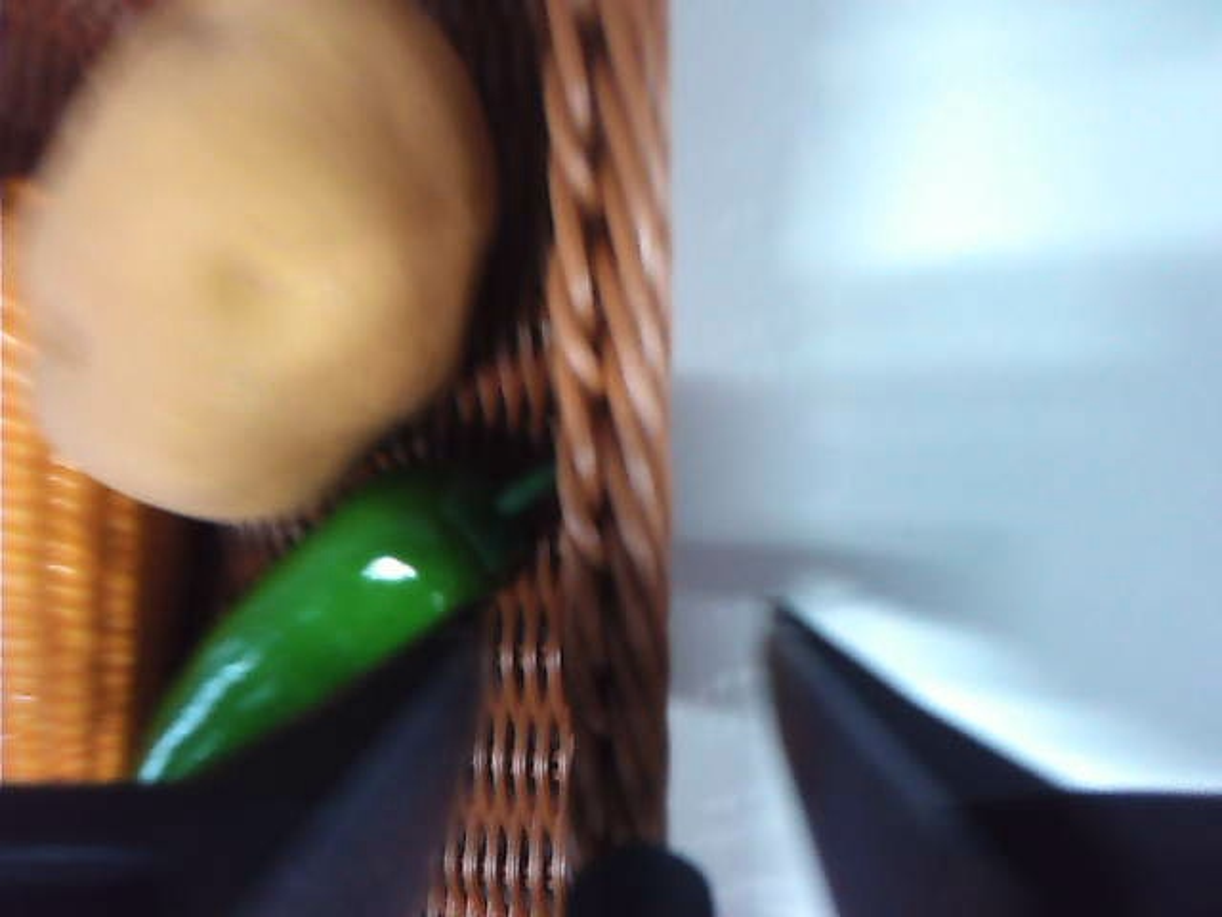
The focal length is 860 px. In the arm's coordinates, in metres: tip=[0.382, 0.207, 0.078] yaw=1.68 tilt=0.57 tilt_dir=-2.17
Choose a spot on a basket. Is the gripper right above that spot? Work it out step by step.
Basket: at (566, 377)
Where the gripper would land: (633, 662)
Gap right in the image: about -0.005 m
Gap up in the image: about 0.040 m
Image right, in the arm's axes = (cos(yaw), sin(yaw)) = (cos(1.68), sin(1.68)) = (-0.109, 0.994)
Image up, in the arm's axes = (-sin(yaw), cos(yaw)) = (-0.994, -0.109)
Move = gap right * image right + gap up * image up = -0.005 * (-0.109, 0.994) + 0.040 * (-0.994, -0.109) = (-0.039, -0.009) m
Goal = tip + move = (0.382, 0.207) + (-0.039, -0.009) = (0.343, 0.198) m
Distance to move = sqrt((-0.039)^2 + (-0.009)^2) = 0.040 m
Lined up (within 0.02 m)? 0.040 >= 0.02, so no
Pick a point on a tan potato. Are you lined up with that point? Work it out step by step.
Tan potato: at (260, 224)
Where the gripper would land: (633, 662)
Gap right in the image: about -0.041 m
Gap up in the image: about 0.060 m
Image right, in the arm's axes = (cos(yaw), sin(yaw)) = (cos(1.68), sin(1.68)) = (-0.109, 0.994)
Image up, in the arm's axes = (-sin(yaw), cos(yaw)) = (-0.994, -0.109)
Move = gap right * image right + gap up * image up = -0.041 * (-0.109, 0.994) + 0.060 * (-0.994, -0.109) = (-0.055, -0.047) m
Goal = tip + move = (0.382, 0.207) + (-0.055, -0.047) = (0.327, 0.160) m
Distance to move = sqrt((-0.055)^2 + (-0.047)^2) = 0.072 m
Lined up (within 0.02 m)? 0.072 >= 0.02, so no
